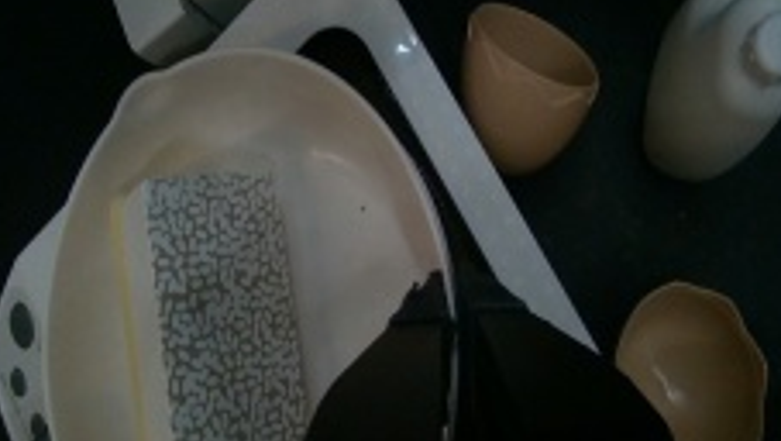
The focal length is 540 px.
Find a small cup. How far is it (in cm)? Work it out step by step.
Pixel: (528, 80)
Edges: (482, 135), (552, 29)
Apparent size = √((552 - 482)² + (135 - 29)²) = 127 px
True size ≈ 4.5 cm
Distance = focal length · true size / apparent size = 540 · 4.5 / 127 = 19.1 cm
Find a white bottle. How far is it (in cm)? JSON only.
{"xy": [734, 46], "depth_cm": 14.3}
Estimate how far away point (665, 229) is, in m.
0.204
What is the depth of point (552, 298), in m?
0.179
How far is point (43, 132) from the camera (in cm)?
25.8
